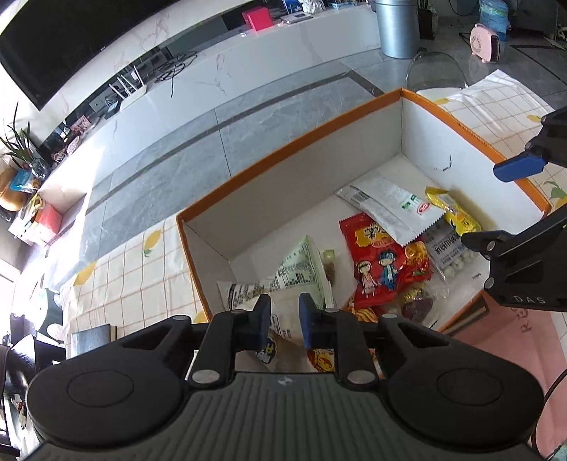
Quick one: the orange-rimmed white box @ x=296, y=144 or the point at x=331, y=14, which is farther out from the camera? Probably the point at x=331, y=14.
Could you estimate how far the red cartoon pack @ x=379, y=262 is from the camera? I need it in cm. It's about 24.3 centimeters away.
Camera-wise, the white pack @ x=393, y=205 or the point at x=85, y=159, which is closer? It looks like the white pack @ x=393, y=205 is nearer.
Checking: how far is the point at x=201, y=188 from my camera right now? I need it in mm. Estimated at 1050 millimeters.
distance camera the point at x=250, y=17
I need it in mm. I'd estimate 1072 millimeters.
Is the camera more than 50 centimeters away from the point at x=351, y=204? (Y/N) N.
